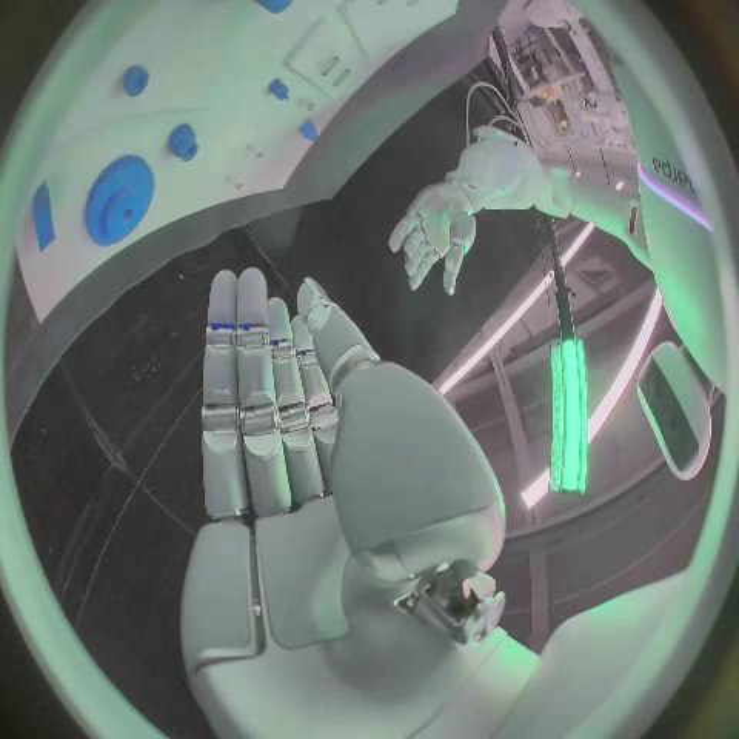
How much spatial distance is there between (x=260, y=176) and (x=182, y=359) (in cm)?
62.1

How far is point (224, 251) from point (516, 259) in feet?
5.631

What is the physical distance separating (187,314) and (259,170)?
1.982 feet

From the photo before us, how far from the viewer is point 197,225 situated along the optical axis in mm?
200

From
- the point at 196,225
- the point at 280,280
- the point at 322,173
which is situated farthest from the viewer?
the point at 280,280

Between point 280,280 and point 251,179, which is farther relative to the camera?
point 280,280

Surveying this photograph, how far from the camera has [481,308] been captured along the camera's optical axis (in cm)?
118.9

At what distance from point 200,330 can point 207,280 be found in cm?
15.4

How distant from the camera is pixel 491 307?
1198mm

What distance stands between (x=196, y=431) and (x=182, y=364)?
19.8cm

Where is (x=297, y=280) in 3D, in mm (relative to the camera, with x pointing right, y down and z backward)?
(-307, -333, -917)

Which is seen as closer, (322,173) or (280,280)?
(322,173)

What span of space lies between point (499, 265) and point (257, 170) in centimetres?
140.3

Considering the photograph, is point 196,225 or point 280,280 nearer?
point 196,225

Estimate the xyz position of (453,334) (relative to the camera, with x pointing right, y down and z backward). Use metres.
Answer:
(0.558, -0.171, -1.211)

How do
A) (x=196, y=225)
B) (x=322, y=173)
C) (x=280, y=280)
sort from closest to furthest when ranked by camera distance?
(x=196, y=225) → (x=322, y=173) → (x=280, y=280)

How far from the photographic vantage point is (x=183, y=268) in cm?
54.2

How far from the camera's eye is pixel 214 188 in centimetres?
17.7

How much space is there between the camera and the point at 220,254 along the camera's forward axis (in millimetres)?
676

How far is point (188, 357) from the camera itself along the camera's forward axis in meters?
0.593

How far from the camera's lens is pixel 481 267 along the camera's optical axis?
108.2 cm

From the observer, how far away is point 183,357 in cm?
57.6

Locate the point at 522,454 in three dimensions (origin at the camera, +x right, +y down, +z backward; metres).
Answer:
(1.874, 0.807, -1.940)
